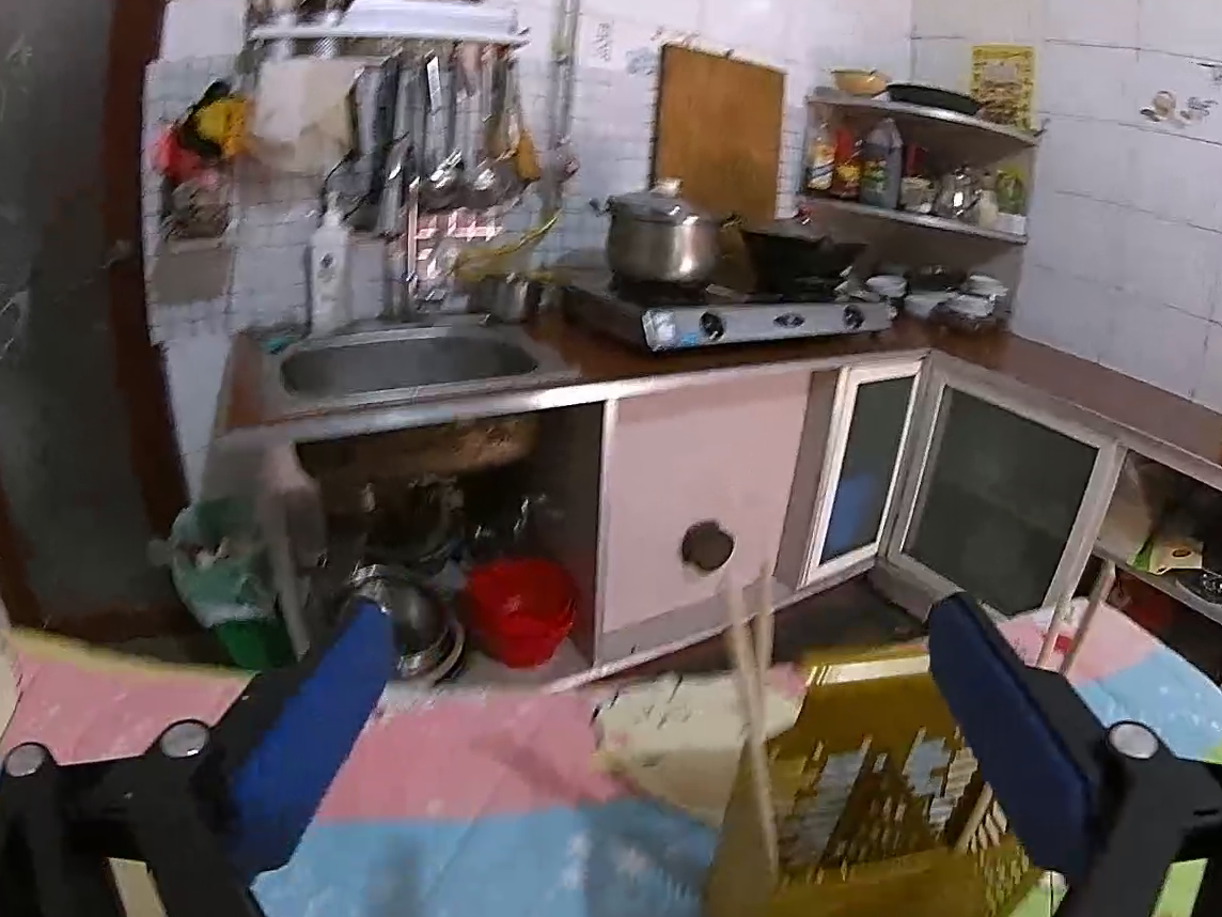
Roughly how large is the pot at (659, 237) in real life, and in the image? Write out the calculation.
True size ~ 22.6 cm
Edges: (608, 234), (719, 241)
Size in the image = sqrt((719 - 608)**2 + (241 - 234)**2) = 111 px
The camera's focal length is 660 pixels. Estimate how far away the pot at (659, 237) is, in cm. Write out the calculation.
Depth = focal length * true size / size in the image = 660 * 22.6 / 111 = 134.4 cm
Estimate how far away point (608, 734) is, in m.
0.383
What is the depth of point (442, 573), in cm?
131.2
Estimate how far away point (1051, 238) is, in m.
1.728
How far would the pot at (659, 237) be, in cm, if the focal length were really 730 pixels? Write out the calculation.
Depth = focal length * true size / size in the image = 730 * 22.6 / 111 = 148.6 cm
